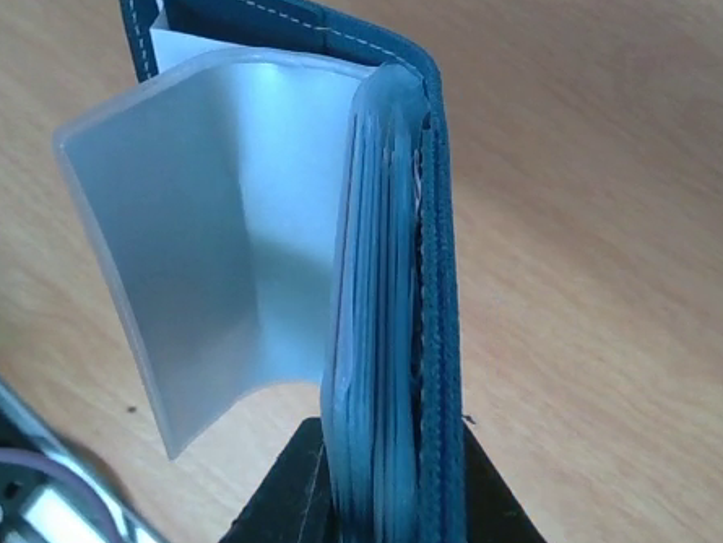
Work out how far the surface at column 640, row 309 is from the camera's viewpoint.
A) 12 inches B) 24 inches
A
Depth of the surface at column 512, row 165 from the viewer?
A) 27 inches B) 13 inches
B
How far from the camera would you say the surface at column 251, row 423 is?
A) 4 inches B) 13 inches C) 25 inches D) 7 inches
B
